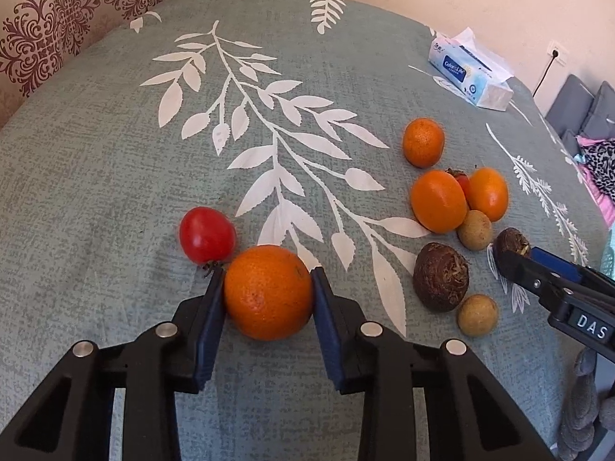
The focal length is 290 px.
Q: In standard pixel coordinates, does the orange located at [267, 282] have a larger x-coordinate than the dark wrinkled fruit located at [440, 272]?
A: no
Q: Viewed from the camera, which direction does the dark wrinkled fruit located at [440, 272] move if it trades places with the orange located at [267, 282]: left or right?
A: left
